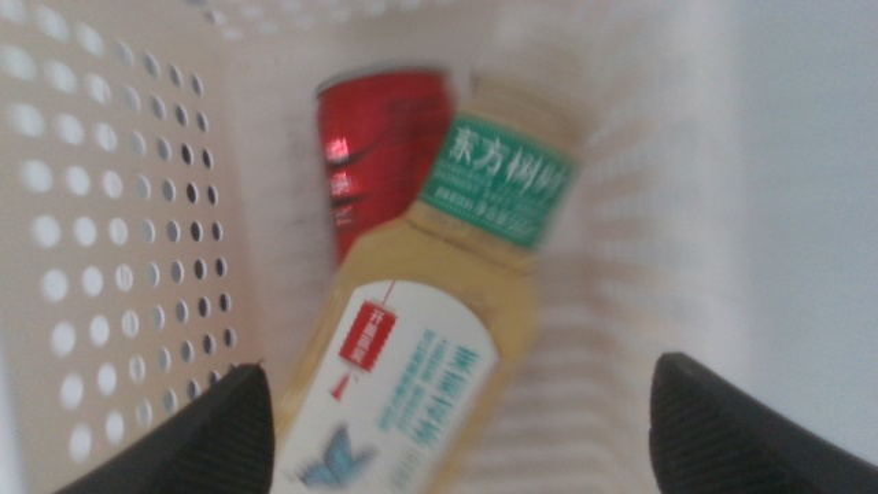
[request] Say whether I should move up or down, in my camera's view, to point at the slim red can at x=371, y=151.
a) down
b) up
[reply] b) up
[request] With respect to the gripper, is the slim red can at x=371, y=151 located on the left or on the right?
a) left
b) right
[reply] a) left
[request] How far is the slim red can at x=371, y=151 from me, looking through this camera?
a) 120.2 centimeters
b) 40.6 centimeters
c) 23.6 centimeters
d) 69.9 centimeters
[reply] c) 23.6 centimeters
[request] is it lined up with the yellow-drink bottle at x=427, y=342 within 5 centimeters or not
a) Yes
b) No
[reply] a) Yes
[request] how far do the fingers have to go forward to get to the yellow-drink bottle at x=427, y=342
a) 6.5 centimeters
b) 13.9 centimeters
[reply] a) 6.5 centimeters
